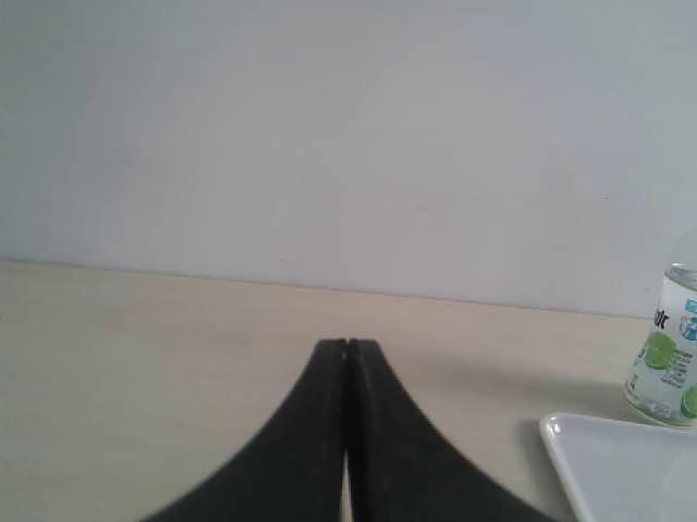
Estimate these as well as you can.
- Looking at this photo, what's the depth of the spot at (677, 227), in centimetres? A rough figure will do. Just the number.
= 71
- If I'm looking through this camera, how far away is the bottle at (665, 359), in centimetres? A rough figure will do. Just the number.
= 51
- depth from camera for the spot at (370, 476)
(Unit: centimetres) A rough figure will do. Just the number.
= 7
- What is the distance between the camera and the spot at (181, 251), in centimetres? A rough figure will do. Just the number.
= 69
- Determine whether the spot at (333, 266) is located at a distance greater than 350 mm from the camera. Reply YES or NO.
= YES.
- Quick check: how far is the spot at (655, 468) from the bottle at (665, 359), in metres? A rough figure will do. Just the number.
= 0.11
